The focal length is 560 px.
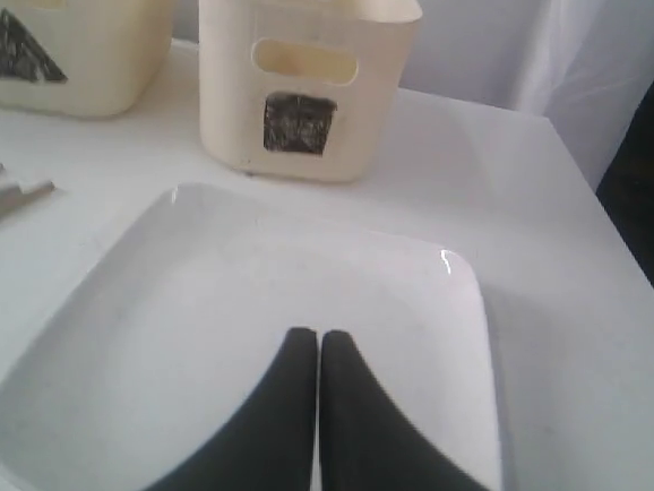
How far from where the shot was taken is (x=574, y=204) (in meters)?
0.547

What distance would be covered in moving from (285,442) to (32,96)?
501 millimetres

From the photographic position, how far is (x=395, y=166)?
543 millimetres

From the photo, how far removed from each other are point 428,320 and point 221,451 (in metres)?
0.315

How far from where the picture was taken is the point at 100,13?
441mm

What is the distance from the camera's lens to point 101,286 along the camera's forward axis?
0.348 metres

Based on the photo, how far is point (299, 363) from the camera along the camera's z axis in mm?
99

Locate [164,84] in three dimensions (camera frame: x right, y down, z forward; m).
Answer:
(-0.173, -0.172, 0.589)

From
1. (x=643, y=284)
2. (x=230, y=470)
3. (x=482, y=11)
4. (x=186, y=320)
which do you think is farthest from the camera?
(x=482, y=11)

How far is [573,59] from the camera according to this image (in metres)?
0.692

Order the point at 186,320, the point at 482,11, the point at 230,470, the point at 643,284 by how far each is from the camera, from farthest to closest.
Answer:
the point at 482,11 → the point at 643,284 → the point at 186,320 → the point at 230,470

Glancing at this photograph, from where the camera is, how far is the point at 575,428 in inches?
13.13

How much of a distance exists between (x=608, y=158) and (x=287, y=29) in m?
0.573

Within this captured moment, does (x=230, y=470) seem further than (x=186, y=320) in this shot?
No

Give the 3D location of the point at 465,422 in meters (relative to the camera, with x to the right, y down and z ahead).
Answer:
(0.077, 0.098, 0.318)

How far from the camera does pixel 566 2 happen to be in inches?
27.00

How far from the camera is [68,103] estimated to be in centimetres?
48.9

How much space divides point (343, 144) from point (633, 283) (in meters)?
0.261

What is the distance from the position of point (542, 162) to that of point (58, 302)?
1.620 feet

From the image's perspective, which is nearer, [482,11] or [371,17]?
[371,17]

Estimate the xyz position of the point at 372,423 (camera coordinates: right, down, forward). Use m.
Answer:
(0.006, 0.024, 0.078)

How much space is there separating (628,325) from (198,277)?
311mm

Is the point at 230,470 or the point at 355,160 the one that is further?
the point at 355,160
